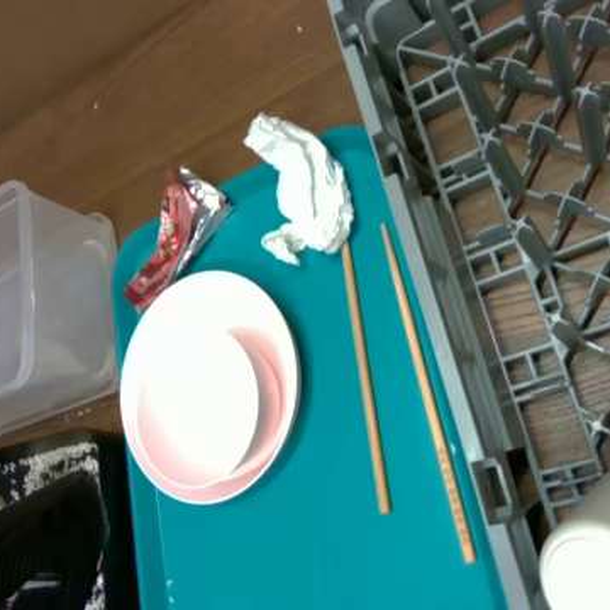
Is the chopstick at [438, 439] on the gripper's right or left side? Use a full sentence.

With the gripper as reference, the chopstick at [438, 439] sits to the right.

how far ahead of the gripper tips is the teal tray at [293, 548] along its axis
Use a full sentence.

The forward distance from the fingertips along the gripper's pointing direction to the teal tray at [293, 548] is 22.3 cm.

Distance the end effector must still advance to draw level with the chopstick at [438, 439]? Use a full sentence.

The forward offset of the chopstick at [438, 439] from the gripper's fingertips along the tool axis is 22.5 cm.

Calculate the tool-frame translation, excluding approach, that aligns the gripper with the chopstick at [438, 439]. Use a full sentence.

To center the chopstick at [438, 439] on the tool axis, the gripper moves 4.9 cm to the right and 16.5 cm down.

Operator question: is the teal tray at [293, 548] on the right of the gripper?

no

